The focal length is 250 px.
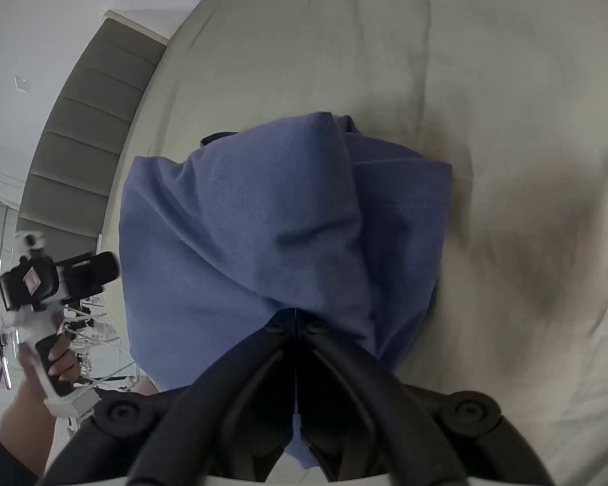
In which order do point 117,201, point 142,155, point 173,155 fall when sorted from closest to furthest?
point 173,155
point 142,155
point 117,201

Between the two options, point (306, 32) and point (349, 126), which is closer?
point (349, 126)

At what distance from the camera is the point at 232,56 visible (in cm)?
23.2

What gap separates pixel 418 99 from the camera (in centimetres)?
9.9

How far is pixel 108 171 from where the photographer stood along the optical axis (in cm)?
71.8

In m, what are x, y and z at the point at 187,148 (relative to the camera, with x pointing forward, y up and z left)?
(0.255, 0.108, 0.137)

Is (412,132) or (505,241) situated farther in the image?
(412,132)

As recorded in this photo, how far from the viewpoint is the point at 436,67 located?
3.64 inches

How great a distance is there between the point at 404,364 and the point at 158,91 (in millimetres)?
726

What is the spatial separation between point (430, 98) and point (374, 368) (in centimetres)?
11.6

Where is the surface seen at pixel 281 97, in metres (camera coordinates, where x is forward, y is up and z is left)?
(0.161, 0.106, 0.016)

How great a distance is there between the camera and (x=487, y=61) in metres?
0.075

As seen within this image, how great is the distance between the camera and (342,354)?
75 millimetres

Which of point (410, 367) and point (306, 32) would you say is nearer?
point (410, 367)

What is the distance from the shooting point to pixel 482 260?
8.0 cm

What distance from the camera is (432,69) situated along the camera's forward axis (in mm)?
94

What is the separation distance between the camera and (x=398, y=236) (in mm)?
99

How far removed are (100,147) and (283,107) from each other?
3.104 feet

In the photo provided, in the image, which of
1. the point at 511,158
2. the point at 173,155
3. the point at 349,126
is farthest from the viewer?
the point at 173,155

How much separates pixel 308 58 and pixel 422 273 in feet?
0.539

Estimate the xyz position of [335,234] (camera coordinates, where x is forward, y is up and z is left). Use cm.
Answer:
(9.6, 0.3, -1.2)

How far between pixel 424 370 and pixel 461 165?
87mm

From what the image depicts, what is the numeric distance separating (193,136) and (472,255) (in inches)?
11.22
